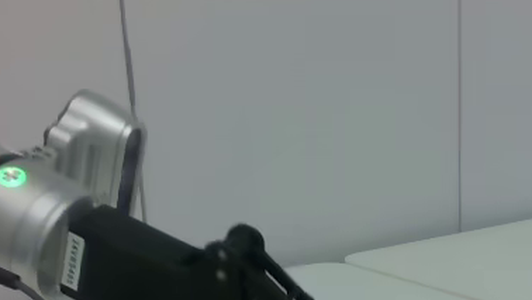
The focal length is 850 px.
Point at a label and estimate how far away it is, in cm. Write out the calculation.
Location: (75, 242)
Edges: (69, 288), (77, 235)
Span in pixels = √((77 - 69)² + (288 - 235)²) = 54 px
Actual span ≈ 2.8 cm
Depth = focal length · actual span / span in pixels = 850 · 2.8 / 54 = 44.1 cm
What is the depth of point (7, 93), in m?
0.748
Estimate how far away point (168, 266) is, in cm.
40.9
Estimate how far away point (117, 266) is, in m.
0.418
